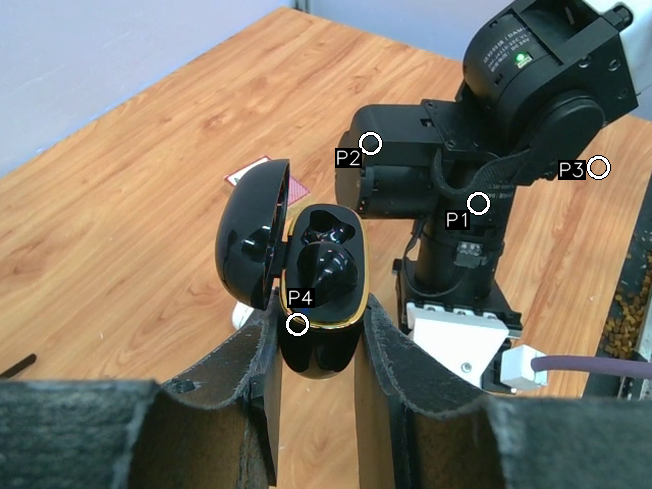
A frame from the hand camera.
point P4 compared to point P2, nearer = point P4
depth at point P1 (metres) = 0.275
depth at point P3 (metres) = 0.584
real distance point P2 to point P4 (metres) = 0.160
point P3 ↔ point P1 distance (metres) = 0.418
